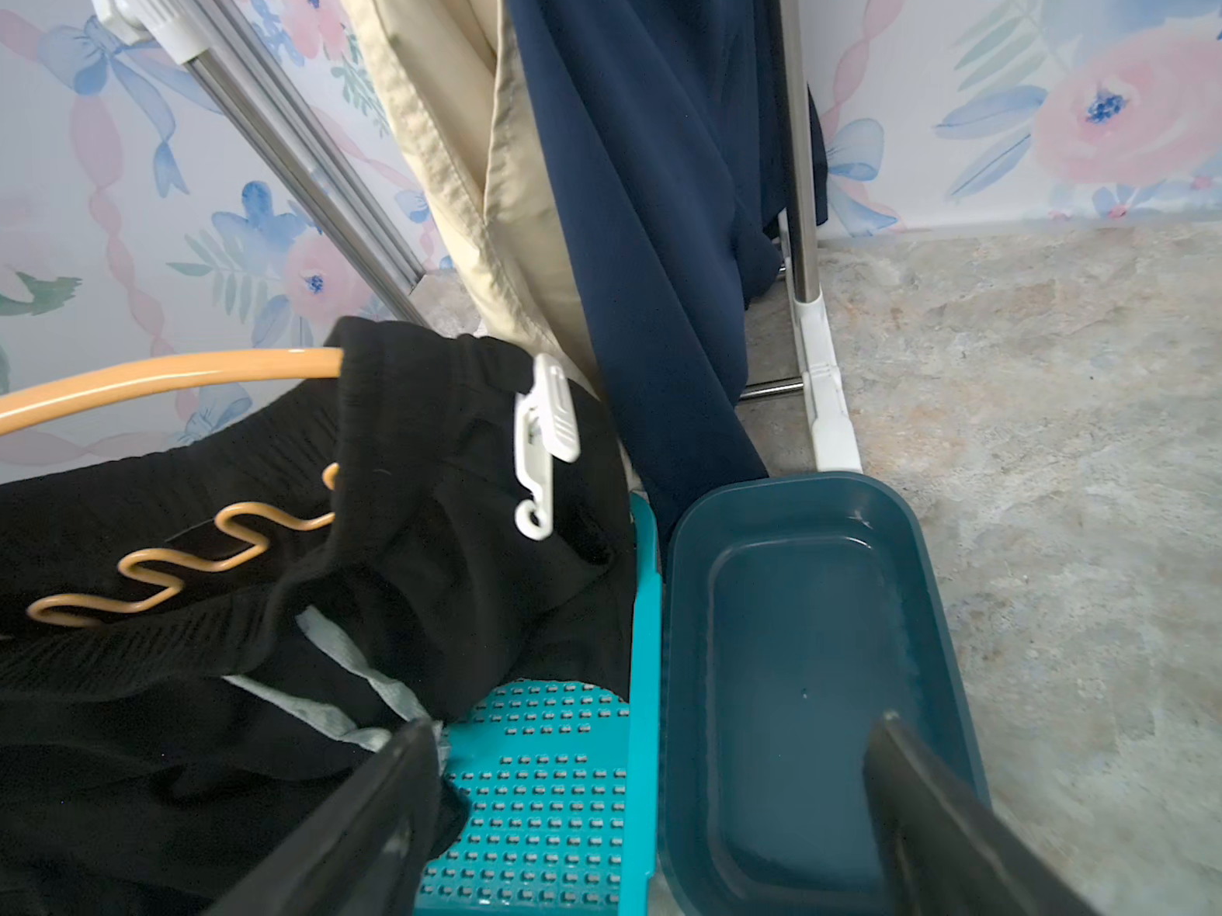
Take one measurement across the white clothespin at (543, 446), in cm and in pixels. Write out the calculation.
Real size ≈ 2.6 cm
Opposite edges: (514, 447), (579, 446)
Size in pixels = √((579 - 514)² + (447 - 446)²) = 65 px
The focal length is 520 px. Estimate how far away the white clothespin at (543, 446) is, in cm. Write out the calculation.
Distance = focal length · real size / size in pixels = 520 · 2.6 / 65 = 20.8 cm
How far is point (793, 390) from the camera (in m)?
0.478
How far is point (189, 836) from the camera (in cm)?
27.6
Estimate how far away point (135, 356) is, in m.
0.613
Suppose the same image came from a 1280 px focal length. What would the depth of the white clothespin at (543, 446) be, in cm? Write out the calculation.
Distance = focal length · real size / size in pixels = 1280 · 2.6 / 65 = 51.2 cm
